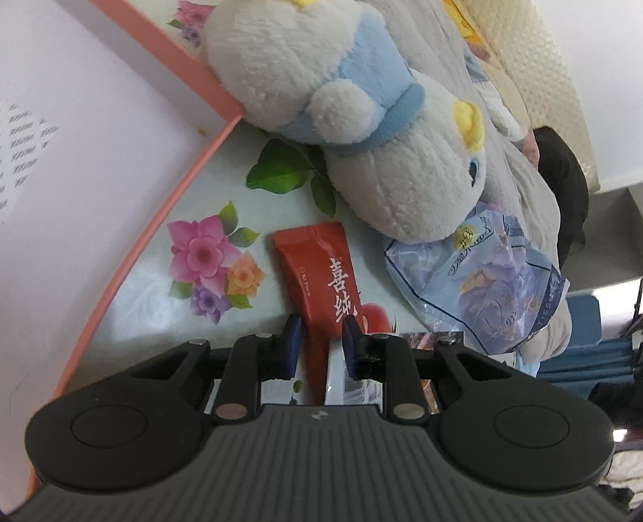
Of point (328, 228) and point (234, 103), the one nearer the lens is point (234, 103).
Between point (189, 422) and point (99, 375), the one that lies farther from the camera is point (99, 375).
Looking at point (108, 313) and point (452, 300), the camera sits closer to point (108, 313).
Point (361, 274) is at a depth of 22 centimeters.
Between point (108, 313) and point (328, 228), the distance is 13 centimeters.
Measured point to point, point (361, 274) and point (452, 300) are 12 centimeters apart.
